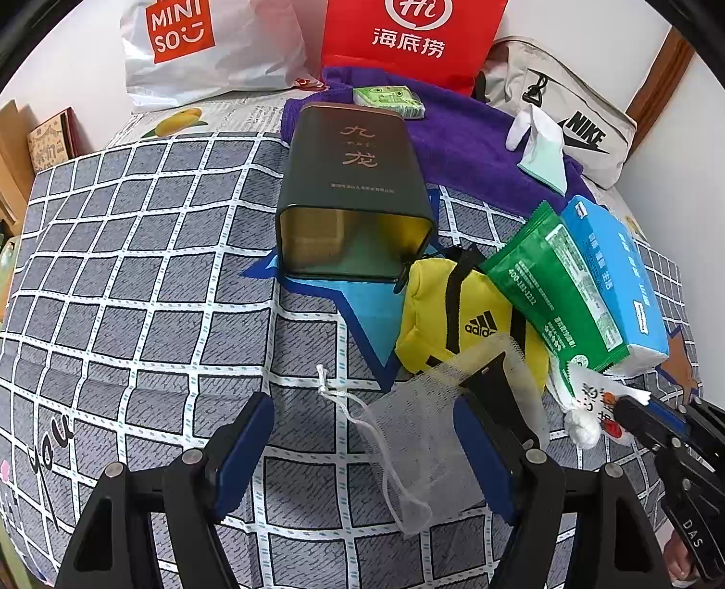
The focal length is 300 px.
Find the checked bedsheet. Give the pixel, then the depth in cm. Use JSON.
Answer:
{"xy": [152, 273], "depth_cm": 15.9}

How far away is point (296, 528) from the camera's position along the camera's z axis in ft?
0.325

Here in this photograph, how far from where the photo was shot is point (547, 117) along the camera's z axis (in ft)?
0.885

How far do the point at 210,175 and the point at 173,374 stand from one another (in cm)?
15.6

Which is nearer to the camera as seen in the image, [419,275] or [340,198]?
[340,198]

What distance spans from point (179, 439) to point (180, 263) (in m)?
0.110

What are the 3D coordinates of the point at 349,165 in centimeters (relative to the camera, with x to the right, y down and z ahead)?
(-0.7, -6.8, 14.6)

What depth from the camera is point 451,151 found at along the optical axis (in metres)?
0.221

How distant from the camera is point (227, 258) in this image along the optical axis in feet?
0.556

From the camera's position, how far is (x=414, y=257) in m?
0.169

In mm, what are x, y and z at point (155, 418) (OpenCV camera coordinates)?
(-107, 61, 114)

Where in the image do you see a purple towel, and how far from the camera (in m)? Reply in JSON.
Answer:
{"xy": [465, 139], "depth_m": 0.312}

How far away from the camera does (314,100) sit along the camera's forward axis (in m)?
0.227

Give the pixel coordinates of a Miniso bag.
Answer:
(200, 38)

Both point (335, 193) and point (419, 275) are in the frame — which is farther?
point (419, 275)

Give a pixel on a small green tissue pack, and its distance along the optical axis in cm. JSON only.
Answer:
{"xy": [391, 100], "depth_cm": 28.2}

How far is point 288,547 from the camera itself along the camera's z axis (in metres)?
0.094

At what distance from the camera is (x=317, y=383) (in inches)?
5.72

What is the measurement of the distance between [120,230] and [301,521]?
235 millimetres

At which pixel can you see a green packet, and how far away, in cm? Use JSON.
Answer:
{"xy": [556, 293], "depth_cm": 14.4}

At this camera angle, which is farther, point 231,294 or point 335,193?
point 231,294

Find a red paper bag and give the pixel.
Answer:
(411, 29)

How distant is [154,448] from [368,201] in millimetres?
163
